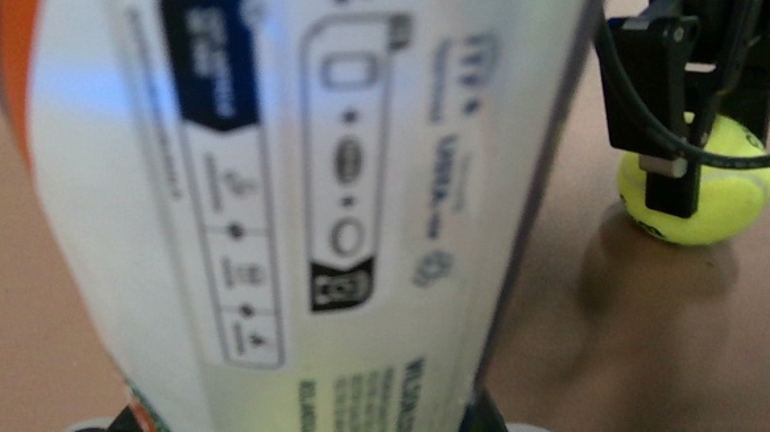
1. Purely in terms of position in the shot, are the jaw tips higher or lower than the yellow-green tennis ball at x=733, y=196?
In the shot, the jaw tips appear lower than the yellow-green tennis ball at x=733, y=196.
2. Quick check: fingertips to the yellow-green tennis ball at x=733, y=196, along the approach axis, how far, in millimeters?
Roughly 81 mm ahead of the tips.
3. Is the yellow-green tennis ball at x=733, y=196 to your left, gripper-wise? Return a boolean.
false
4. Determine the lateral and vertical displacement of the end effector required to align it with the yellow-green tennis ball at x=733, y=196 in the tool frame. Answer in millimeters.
You'd move 191 mm to the right and 61 mm up.
